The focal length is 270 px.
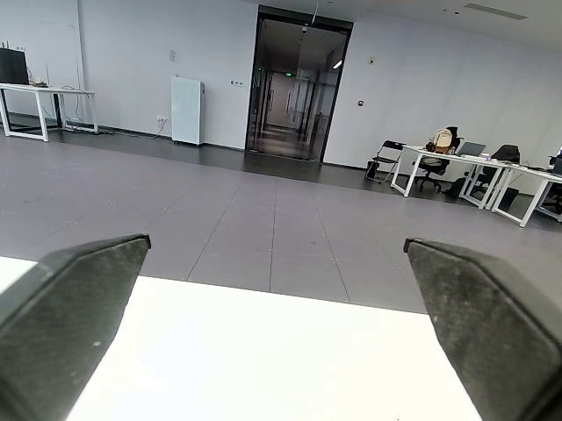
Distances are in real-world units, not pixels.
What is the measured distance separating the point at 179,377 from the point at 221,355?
0.047 m

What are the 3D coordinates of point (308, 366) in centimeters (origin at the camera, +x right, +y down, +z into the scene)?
(3.2, 16.2, 30.6)

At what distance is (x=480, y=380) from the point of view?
0.063 m

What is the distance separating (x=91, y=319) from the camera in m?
0.070

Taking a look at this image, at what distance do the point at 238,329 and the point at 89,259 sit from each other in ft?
0.972

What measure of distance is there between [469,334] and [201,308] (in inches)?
13.40

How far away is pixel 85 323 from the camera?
0.068 metres

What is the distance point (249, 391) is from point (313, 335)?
0.362ft

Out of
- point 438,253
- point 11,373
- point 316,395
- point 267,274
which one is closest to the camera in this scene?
point 11,373

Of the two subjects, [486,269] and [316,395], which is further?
[316,395]

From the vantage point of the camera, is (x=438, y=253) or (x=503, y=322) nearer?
(x=503, y=322)

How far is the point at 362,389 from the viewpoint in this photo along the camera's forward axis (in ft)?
0.954

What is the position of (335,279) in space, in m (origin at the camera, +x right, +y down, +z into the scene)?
(0.331, 0.326, 1.612)

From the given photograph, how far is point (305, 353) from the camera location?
32.0 cm

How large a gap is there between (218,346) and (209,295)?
8.9 centimetres

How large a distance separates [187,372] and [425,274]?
0.277m

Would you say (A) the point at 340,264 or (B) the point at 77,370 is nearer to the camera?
(B) the point at 77,370

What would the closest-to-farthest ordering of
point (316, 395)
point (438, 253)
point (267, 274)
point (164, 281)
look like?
point (438, 253) → point (316, 395) → point (164, 281) → point (267, 274)

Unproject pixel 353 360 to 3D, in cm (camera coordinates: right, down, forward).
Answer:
(8.8, 16.3, 32.2)

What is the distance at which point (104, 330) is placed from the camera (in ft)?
0.248

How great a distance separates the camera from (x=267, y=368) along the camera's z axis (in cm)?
29.5

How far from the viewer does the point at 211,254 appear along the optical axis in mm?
1653

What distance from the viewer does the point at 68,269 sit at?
0.062 metres
